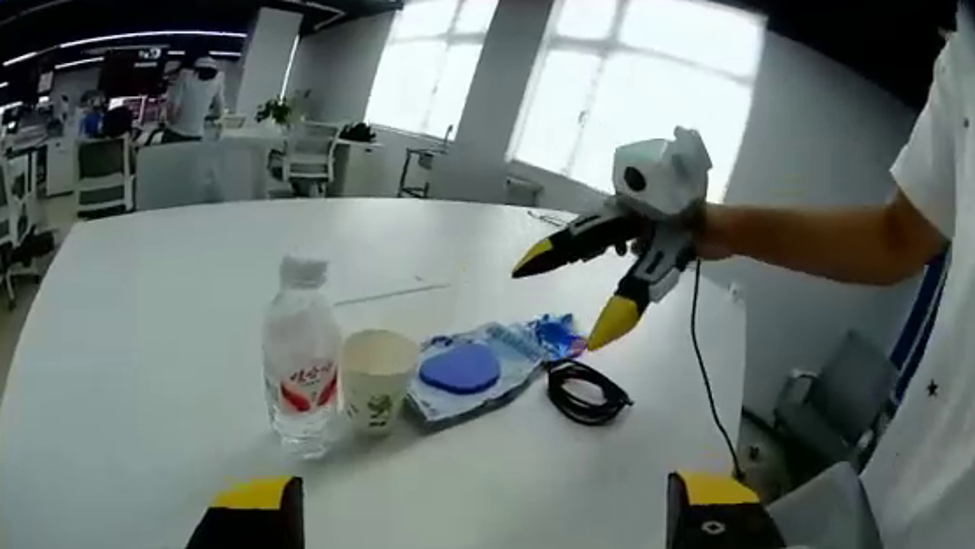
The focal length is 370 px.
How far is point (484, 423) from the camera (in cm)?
38.2
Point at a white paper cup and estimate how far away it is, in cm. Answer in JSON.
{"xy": [379, 360], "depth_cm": 31.2}
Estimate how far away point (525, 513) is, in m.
0.290
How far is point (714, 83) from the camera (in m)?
1.762
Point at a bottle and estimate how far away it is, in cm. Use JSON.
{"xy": [302, 330], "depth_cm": 22.1}
